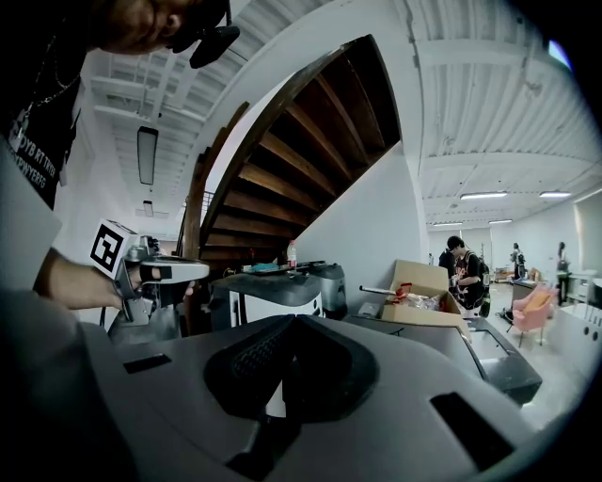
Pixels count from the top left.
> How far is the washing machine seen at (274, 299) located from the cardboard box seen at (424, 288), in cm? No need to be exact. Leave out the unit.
139
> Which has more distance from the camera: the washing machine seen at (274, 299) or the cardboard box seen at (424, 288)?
cardboard box
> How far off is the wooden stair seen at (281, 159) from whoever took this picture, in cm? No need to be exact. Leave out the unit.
100
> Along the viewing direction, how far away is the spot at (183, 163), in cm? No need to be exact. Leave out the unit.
156
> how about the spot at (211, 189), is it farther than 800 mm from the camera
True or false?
True
